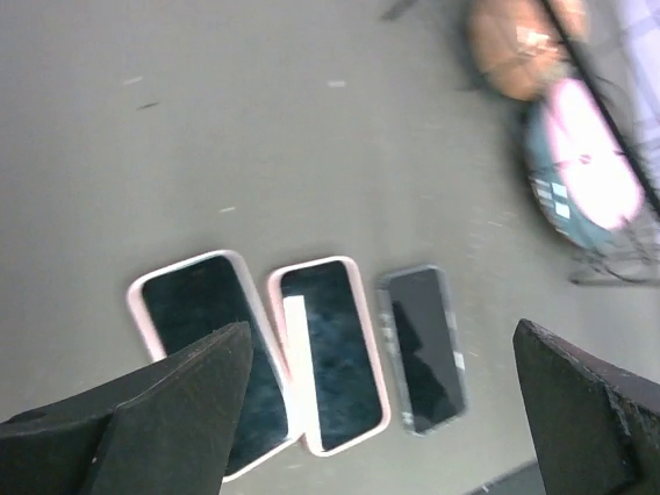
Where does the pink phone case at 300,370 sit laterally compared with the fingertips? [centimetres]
left by 6.1 cm
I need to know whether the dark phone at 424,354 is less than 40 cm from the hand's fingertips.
yes
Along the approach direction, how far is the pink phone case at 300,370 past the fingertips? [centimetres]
about 8.7 cm
